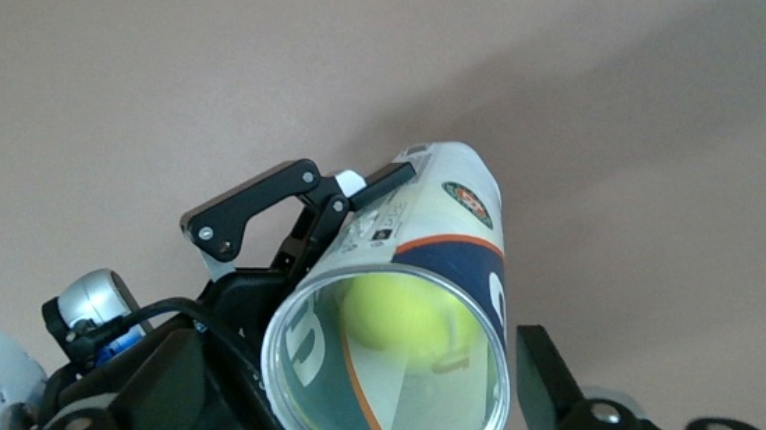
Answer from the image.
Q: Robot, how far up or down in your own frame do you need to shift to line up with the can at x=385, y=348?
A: 2.4 cm down
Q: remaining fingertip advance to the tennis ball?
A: roughly 4.2 cm
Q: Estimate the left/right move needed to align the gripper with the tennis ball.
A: 0.9 cm right
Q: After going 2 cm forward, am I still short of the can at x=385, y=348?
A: yes
